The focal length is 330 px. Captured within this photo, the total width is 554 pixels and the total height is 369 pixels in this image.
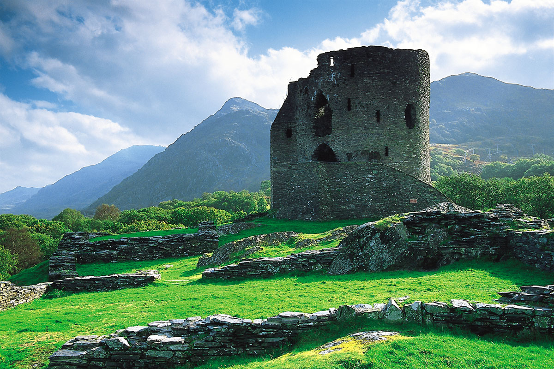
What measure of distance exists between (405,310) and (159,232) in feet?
78.4

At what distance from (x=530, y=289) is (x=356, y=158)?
23.2 metres

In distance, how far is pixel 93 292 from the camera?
16141 millimetres

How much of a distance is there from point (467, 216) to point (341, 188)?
13358 millimetres

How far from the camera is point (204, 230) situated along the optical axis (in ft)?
83.1

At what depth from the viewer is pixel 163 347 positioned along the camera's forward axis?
7957mm

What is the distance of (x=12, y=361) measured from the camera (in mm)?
8617

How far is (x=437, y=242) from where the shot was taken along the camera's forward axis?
14.1 meters

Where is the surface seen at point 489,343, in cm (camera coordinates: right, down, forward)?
(442, 330, 677)

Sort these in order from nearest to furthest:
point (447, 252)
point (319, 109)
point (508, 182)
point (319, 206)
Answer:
point (447, 252)
point (319, 206)
point (319, 109)
point (508, 182)

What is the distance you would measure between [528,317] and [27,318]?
51.7ft

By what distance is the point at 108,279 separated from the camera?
16516mm

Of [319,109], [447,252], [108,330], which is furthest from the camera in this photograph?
[319,109]

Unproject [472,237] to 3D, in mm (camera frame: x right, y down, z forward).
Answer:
(8336, 2279, 13930)

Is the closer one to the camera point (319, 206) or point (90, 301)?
point (90, 301)

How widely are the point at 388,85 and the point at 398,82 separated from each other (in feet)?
3.63

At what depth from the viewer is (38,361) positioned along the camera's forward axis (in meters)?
8.62

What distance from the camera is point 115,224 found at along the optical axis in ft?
184

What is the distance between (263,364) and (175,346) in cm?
237

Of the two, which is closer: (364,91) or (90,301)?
(90,301)

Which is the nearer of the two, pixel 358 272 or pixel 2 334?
pixel 2 334

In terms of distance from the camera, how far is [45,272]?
68.8 ft

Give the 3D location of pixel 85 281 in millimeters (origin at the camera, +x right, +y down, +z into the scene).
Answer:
(-9742, 4924, 16594)
